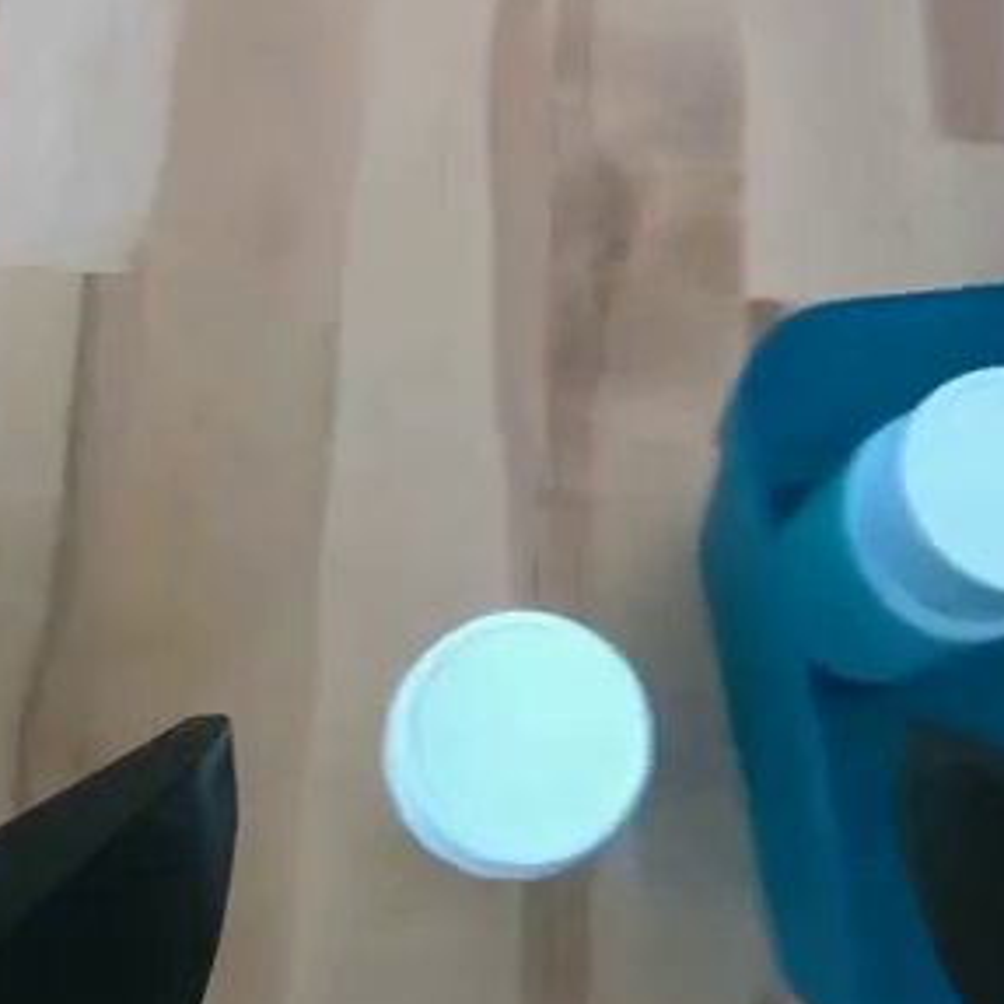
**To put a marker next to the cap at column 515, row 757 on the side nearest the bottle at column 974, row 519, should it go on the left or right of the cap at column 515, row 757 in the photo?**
right

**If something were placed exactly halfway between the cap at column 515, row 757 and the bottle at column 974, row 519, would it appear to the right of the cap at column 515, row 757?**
yes

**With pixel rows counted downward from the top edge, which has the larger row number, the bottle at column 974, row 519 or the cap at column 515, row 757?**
the cap

